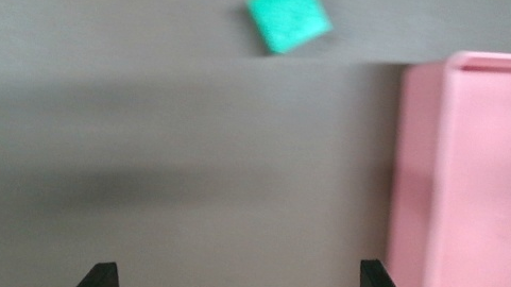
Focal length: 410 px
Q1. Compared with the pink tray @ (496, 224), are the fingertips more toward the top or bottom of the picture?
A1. bottom

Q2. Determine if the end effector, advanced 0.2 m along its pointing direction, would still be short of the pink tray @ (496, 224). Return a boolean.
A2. true

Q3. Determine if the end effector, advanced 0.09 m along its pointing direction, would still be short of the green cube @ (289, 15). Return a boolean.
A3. true

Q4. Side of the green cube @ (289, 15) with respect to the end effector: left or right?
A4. right

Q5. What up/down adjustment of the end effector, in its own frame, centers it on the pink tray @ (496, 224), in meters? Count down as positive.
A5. 0.080

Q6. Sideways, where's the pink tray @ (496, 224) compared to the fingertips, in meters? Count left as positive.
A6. -0.250

